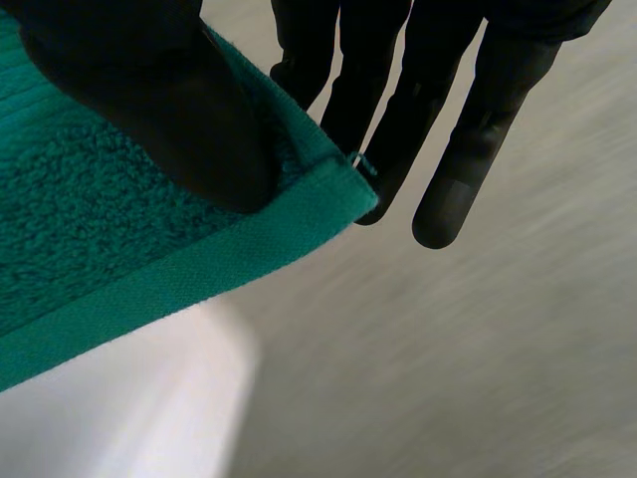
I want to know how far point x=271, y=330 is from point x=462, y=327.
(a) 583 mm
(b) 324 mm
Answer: b
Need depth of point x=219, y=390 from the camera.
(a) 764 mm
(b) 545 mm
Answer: b
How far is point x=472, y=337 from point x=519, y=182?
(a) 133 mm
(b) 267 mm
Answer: b
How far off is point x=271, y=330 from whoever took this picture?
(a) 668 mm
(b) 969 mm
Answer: a
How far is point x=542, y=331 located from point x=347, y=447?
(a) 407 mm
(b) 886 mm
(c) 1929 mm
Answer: a
